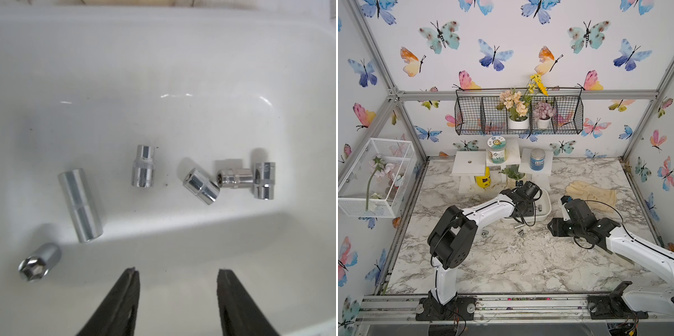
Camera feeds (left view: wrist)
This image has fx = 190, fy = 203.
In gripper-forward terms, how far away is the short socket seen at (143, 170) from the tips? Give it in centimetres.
Approximately 7.1 cm.
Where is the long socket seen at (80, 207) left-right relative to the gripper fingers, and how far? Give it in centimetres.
Left by 6.9 cm.
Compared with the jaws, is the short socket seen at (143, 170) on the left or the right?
Left.
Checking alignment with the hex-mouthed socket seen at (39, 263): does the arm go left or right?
Left.
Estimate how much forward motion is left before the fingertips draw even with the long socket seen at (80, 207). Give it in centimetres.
Approximately 4.6 cm.
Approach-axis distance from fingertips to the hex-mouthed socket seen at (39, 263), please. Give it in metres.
Approximately 0.027 m.
